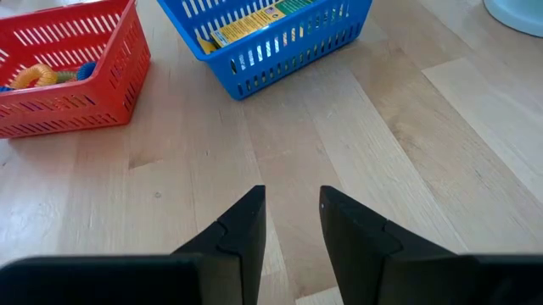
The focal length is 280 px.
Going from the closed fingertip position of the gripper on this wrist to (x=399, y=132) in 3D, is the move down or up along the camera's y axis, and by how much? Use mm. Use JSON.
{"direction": "up", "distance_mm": 31}

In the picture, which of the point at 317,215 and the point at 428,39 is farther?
the point at 428,39

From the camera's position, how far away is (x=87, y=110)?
0.21m

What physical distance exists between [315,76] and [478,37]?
5.36 inches

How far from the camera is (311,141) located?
19.3 centimetres

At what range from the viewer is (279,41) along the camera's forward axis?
7.94 inches

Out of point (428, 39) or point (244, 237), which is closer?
point (244, 237)

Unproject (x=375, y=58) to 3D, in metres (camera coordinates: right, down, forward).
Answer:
(0.087, -0.077, 0.228)

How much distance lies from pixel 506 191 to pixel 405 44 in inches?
5.50

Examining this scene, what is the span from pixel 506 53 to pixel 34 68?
0.39 meters

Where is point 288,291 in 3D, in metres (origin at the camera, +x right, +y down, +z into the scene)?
(0.009, 0.073, 0.144)

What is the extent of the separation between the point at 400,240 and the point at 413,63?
0.645 ft

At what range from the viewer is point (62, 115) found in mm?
212

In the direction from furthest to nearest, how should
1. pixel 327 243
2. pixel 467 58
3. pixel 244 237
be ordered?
pixel 467 58, pixel 327 243, pixel 244 237

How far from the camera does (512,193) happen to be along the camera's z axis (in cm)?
15.2

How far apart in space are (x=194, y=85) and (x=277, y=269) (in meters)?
0.17

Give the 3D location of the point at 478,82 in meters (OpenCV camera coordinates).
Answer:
(0.150, -0.050, 0.198)

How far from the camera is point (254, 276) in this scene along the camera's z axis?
75 mm

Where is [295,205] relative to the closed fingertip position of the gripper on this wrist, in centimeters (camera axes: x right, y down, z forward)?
(0.5, 1.4, 6.0)

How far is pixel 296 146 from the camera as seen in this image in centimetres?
19.3

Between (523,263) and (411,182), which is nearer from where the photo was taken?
(523,263)

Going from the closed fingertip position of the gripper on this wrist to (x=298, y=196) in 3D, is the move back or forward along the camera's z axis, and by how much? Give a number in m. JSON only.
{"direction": "forward", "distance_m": 0.063}

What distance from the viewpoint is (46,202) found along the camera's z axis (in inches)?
7.95

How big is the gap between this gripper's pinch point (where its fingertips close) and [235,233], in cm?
4.7

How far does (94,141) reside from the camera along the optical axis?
22.8 cm

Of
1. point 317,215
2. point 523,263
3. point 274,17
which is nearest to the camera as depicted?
point 523,263

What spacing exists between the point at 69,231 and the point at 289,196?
15.1cm
